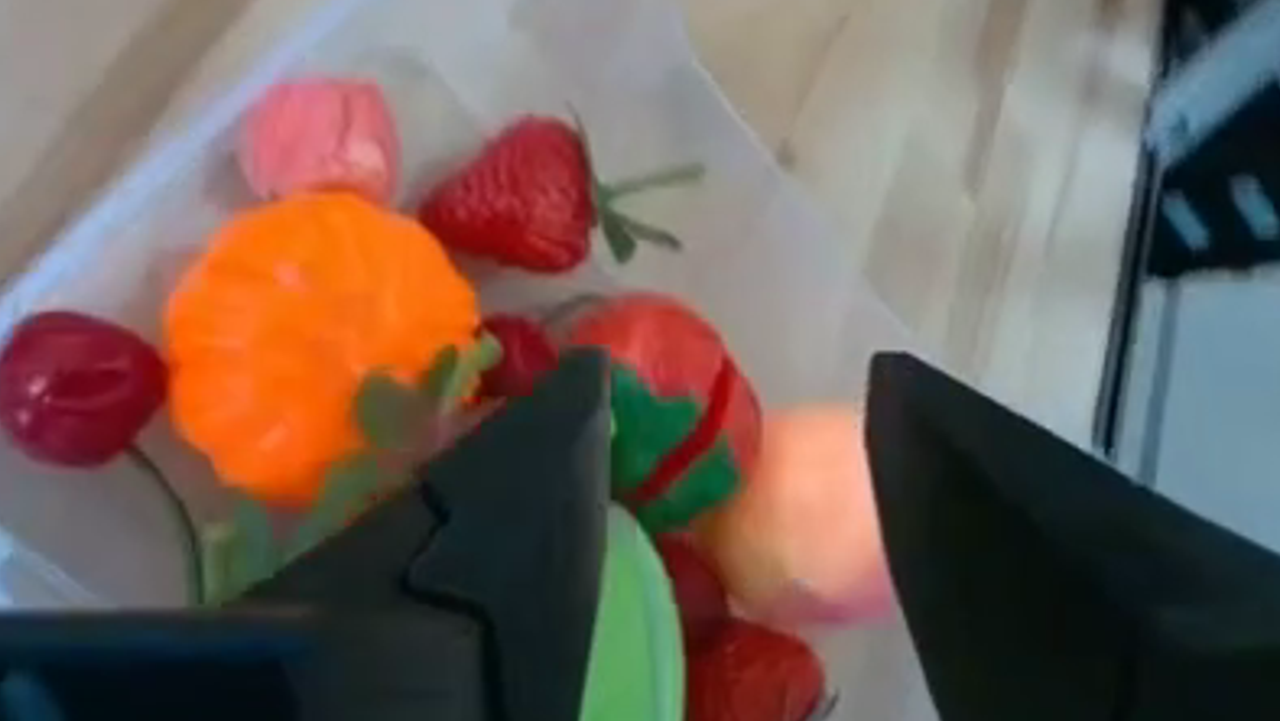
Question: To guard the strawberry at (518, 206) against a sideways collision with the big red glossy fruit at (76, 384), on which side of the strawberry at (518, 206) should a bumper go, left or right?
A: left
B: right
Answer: A

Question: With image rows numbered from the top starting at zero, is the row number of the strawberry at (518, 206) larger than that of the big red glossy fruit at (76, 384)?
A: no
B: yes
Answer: A

